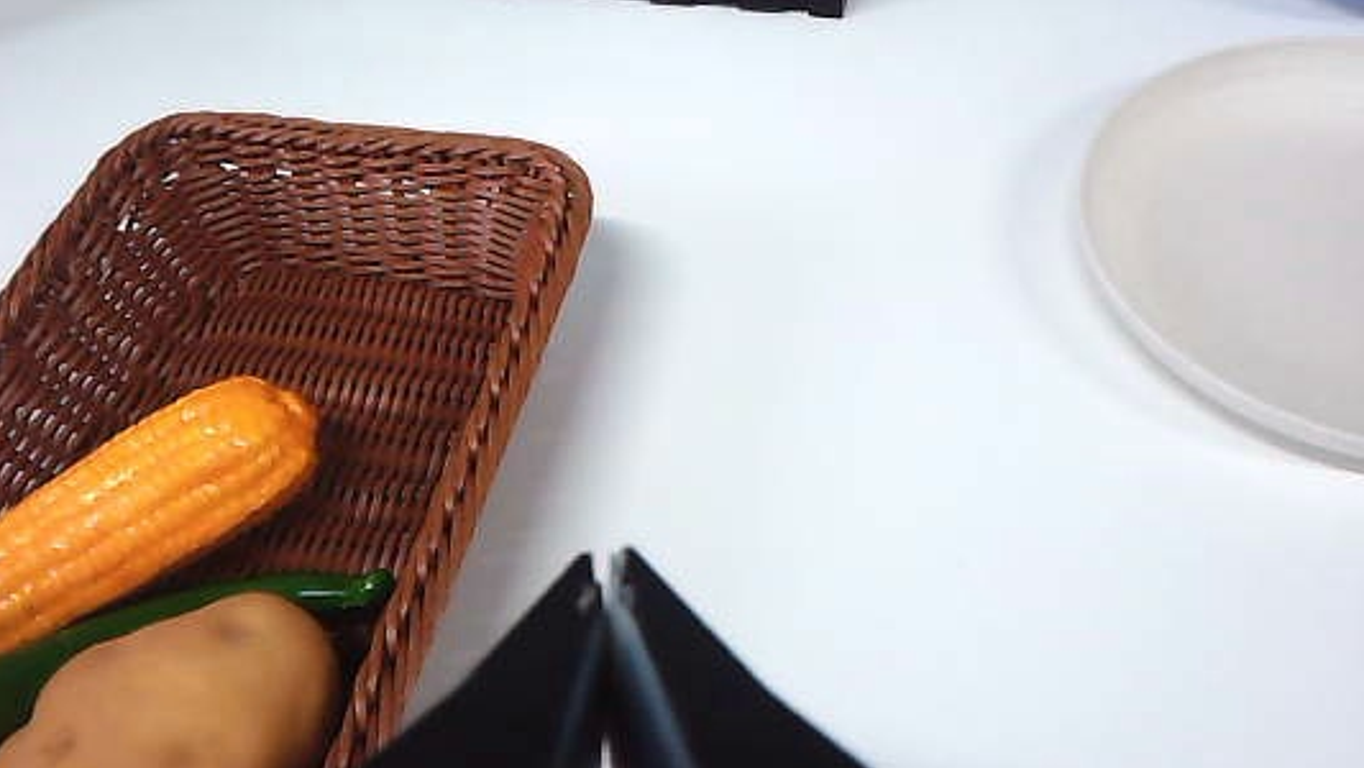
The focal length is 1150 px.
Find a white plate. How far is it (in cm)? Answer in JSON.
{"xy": [1245, 185], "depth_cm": 44.5}
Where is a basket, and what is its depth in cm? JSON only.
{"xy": [380, 272], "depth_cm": 45.9}
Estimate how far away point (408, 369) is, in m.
0.43
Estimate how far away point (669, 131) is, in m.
0.52
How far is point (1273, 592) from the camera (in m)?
0.35
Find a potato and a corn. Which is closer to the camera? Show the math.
Potato: pixel (211, 707), depth ≈ 29.0 cm
Corn: pixel (206, 467), depth ≈ 35.1 cm
Depths: 29.0 < 35.1
Closer: potato
